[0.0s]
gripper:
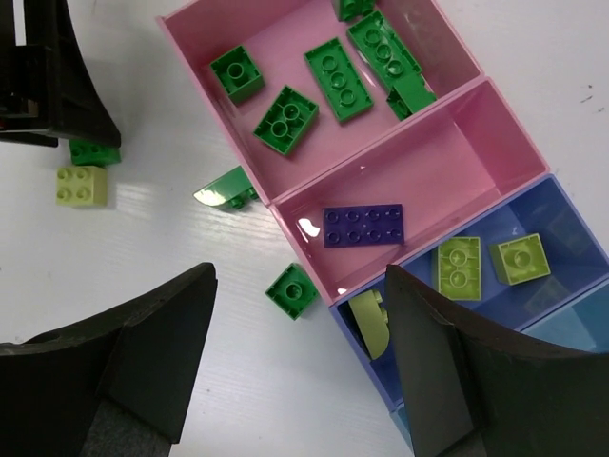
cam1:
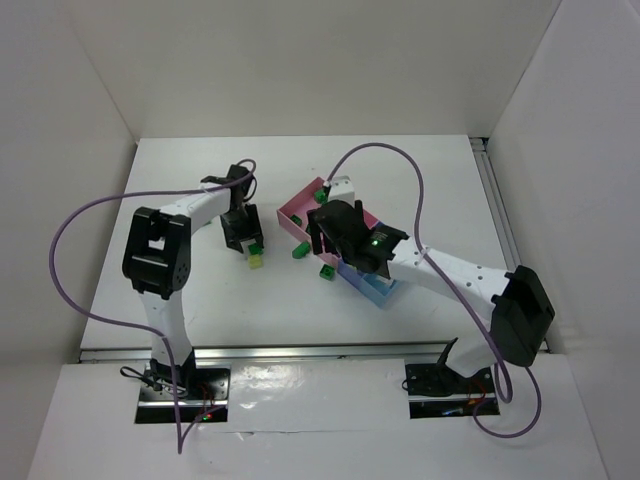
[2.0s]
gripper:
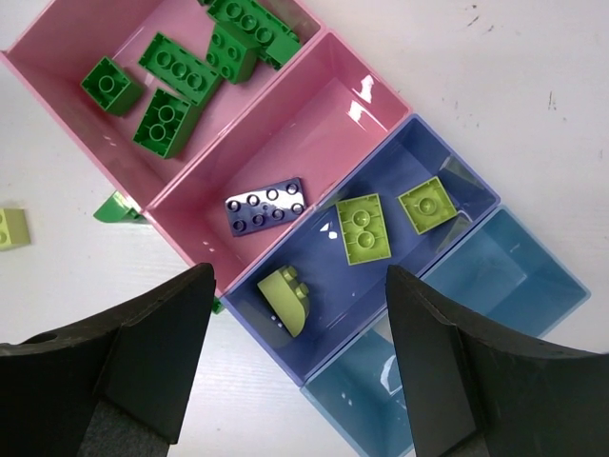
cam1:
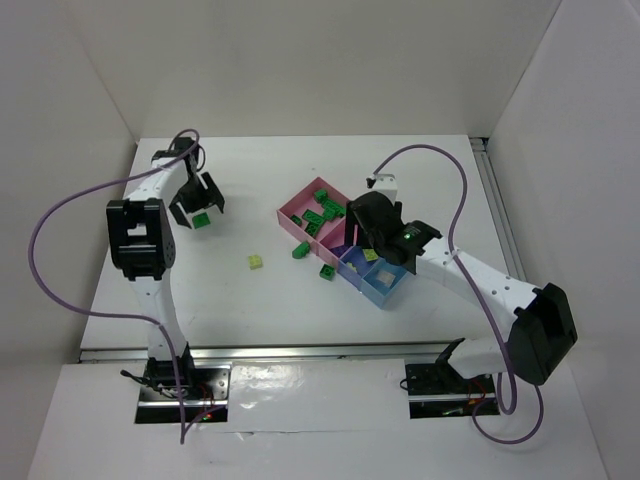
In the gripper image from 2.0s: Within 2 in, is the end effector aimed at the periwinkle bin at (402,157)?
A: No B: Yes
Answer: A
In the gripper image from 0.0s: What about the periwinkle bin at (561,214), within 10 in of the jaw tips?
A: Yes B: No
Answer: A
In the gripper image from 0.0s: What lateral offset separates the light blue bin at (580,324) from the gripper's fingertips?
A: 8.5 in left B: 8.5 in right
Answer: B
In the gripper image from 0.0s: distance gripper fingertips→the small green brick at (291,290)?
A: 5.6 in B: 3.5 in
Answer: A
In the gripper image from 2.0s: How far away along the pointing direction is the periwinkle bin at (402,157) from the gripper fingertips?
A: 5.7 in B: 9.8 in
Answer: A
